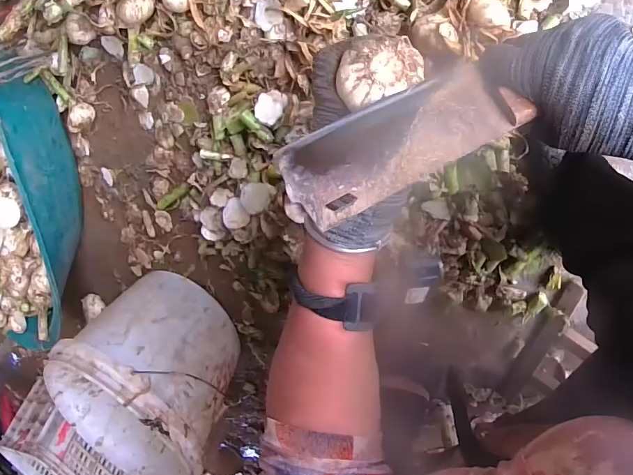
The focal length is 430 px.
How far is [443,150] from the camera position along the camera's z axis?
9.02 inches

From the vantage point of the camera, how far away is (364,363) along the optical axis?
0.310 metres

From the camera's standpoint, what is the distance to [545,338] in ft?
1.891

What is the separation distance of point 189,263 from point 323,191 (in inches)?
19.08

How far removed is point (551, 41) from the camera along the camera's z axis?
0.198m

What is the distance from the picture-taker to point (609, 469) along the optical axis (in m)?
0.140

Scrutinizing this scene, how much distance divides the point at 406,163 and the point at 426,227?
25.9cm

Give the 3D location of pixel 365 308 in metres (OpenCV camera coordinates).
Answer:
(0.033, 0.049, 0.299)

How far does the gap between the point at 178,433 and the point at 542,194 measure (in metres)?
0.536

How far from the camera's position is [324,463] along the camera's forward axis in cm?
28.4

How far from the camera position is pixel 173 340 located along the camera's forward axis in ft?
1.837

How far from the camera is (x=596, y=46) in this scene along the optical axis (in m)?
0.187

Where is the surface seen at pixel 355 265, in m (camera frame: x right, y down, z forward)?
(0.026, 0.019, 0.286)

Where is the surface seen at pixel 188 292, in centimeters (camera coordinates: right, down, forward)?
(-20.2, 8.6, 64.5)

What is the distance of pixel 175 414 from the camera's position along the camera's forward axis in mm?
481
